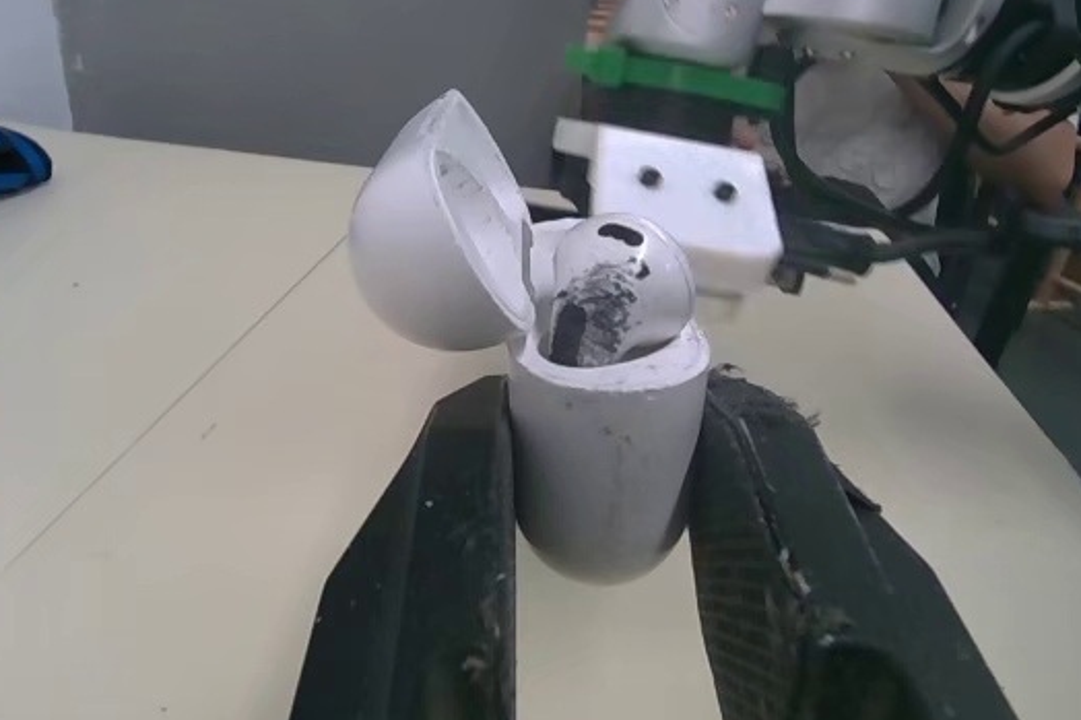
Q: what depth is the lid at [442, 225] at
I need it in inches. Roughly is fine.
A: 3
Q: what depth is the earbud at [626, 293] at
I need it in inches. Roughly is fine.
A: 3
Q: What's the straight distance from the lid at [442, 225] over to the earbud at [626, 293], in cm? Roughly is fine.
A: 2
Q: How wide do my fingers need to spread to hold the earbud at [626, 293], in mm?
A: 14
